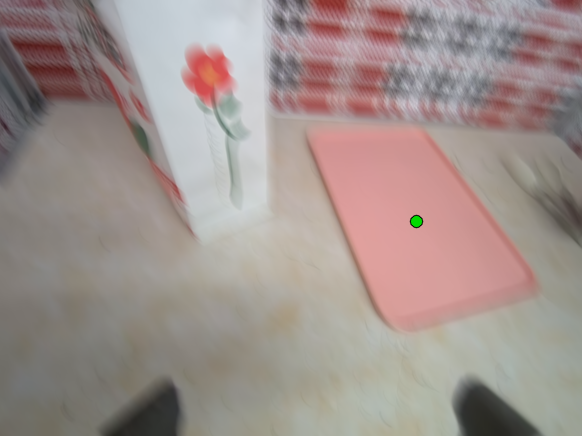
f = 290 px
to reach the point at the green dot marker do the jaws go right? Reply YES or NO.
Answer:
YES
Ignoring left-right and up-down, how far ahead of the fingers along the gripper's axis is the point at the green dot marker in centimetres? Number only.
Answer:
36.6
